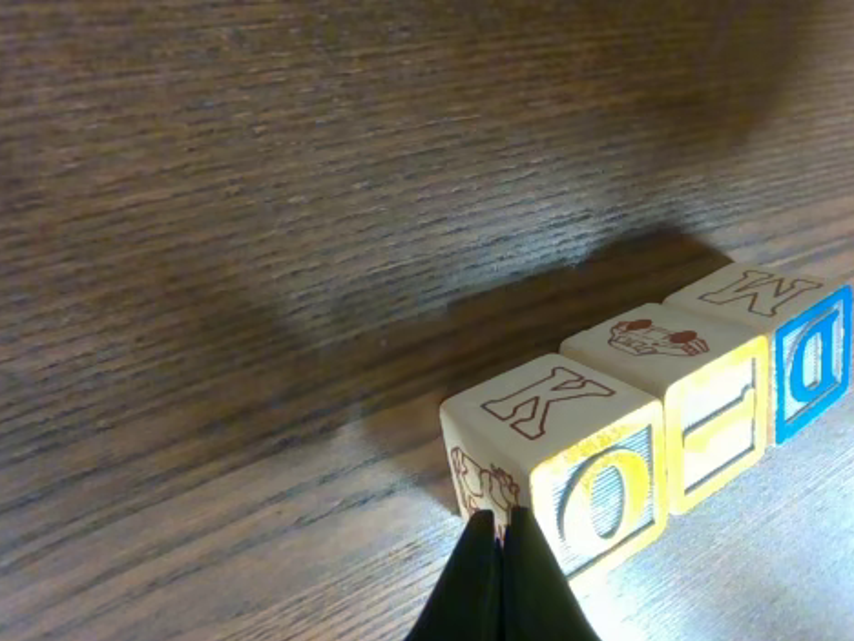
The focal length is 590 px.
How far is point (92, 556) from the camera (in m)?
0.088
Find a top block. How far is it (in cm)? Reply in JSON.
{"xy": [794, 307], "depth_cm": 12.4}
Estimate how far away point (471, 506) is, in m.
0.114
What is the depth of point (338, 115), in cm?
9.3
